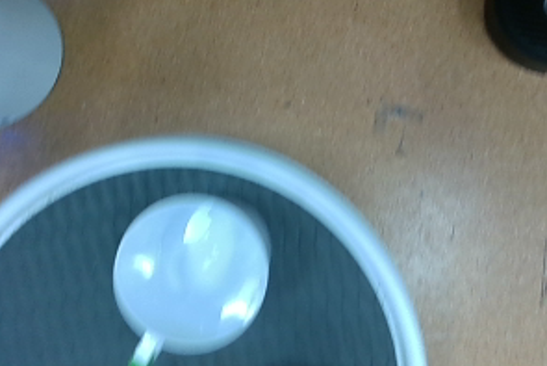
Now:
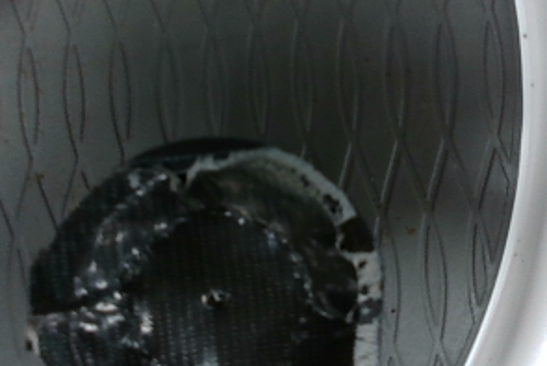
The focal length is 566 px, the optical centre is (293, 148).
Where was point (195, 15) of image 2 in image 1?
[271, 336]
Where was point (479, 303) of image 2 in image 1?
out of view
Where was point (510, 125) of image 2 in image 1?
[390, 352]
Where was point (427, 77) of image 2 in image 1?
[357, 340]
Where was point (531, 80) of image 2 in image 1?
[392, 336]
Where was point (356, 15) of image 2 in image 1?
[327, 323]
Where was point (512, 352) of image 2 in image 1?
out of view
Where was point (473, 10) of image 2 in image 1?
[367, 313]
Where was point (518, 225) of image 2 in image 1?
out of view
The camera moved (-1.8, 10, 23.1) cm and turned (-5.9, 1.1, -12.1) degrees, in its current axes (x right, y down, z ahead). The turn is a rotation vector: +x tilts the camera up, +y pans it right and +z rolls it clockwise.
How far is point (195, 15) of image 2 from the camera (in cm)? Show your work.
Match in image 1: (271, 336)
Lens distortion: small
Without the rotation = (271, 336) rotated by (5.9, -1.1, 12.1) degrees = (229, 264)
Disparity in y = 264 - 15 = 249 px
Pixels from centre = 264 - 148 = 116 px
Depth = (focal length * move down - pixels from centre * move ahead) / disparity = (566 * 10 - 116 * 23.1) / 249 = (5660 - 2679.6) / 249 = 2980.4 / 249 = 12.0 cm
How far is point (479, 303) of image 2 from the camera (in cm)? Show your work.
Match in image 1: out of view, so can't triangulate
Depth by eye: about 12.3 cm
